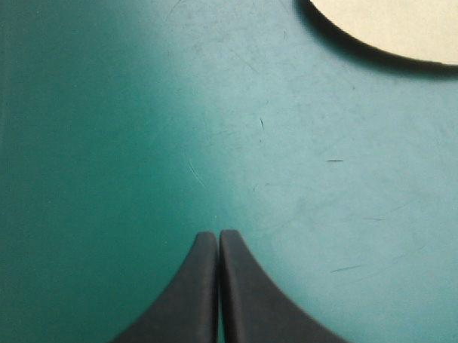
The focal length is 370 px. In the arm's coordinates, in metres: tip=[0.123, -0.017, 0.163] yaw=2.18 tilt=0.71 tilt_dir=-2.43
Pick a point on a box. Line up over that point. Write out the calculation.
Box: at (398, 29)
Where the gripper would land: (233, 273)
Offset right in the image ≈ 0.114 m
Offset up in the image ≈ 0.150 m
Image right, in the arm's axes = (cos(yaw), sin(yaw)) = (cos(2.18), sin(2.18)) = (-0.572, 0.820)
Image up, in the arm's axes = (-sin(yaw), cos(yaw)) = (-0.820, -0.572)
Move = offset right * image right + offset up * image up = 0.114 * (-0.572, 0.820) + 0.150 * (-0.820, -0.572) = (-0.188, 0.008) m
Target = tip + move = (0.123, -0.017) + (-0.188, 0.008) = (-0.065, -0.009) m
Distance to move = sqrt((-0.188)^2 + 0.008^2) = 0.188 m
Lined up to begin with (within 0.02 m)? 0.188 >= 0.02, so no
